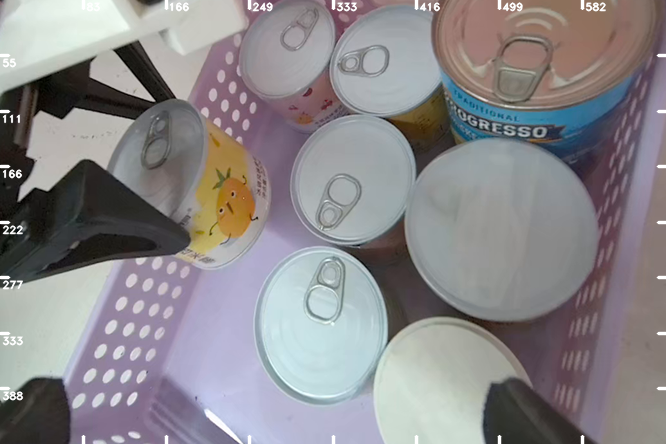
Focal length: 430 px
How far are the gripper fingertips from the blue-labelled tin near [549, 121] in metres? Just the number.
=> 0.159
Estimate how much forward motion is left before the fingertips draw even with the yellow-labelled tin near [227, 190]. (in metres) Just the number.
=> 0.143
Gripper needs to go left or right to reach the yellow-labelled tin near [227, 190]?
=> left
